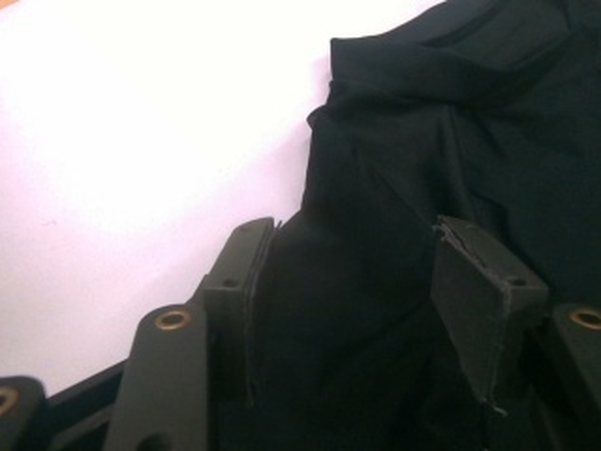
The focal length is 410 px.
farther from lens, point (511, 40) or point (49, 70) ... Point (49, 70)
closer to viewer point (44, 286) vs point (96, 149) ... Point (44, 286)
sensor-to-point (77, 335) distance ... 5.9in
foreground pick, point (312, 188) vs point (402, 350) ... Point (402, 350)
